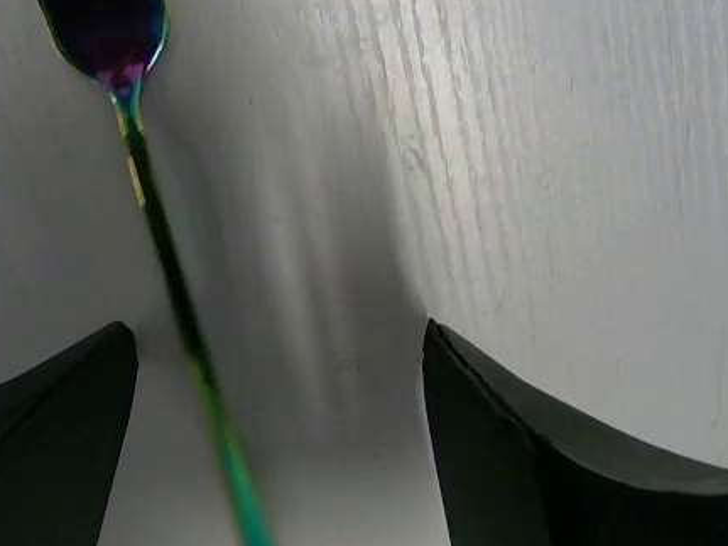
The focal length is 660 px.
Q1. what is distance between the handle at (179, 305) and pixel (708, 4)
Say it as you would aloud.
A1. thirteen centimetres

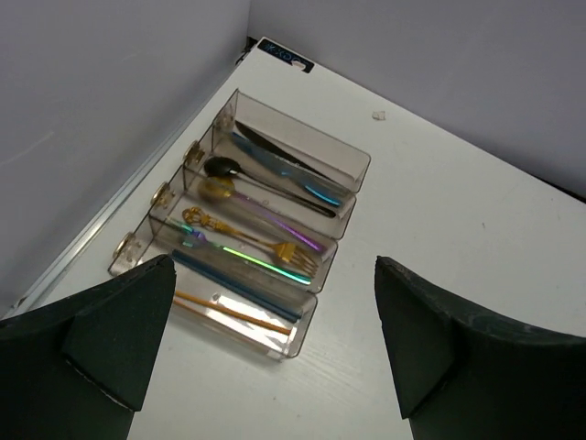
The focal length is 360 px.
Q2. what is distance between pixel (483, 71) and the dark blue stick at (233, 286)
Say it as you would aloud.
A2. fifty-three centimetres

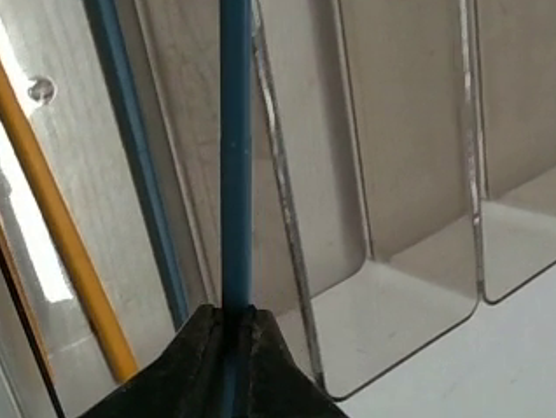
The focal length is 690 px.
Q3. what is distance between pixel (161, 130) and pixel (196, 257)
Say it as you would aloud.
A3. five centimetres

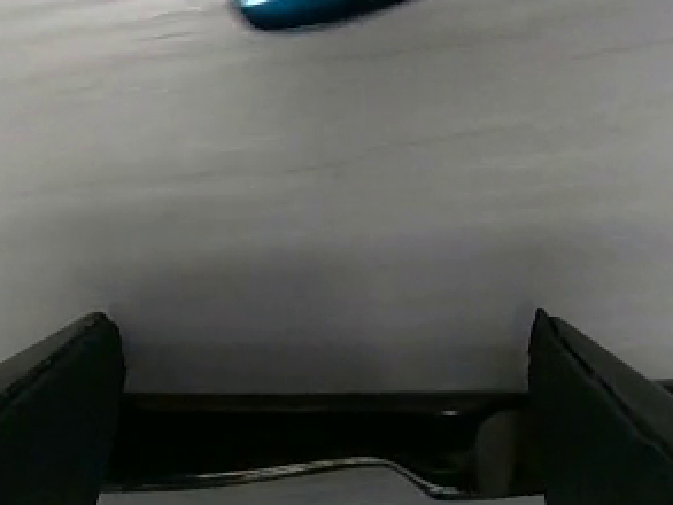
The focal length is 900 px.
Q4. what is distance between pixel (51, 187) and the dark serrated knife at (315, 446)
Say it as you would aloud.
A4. six centimetres

